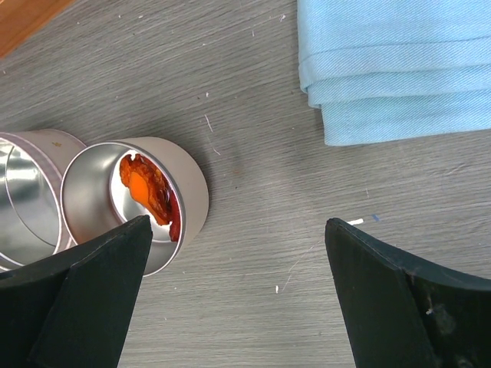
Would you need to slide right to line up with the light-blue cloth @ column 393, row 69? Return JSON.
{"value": true}
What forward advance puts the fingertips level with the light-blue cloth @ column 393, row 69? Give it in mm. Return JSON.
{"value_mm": 92}
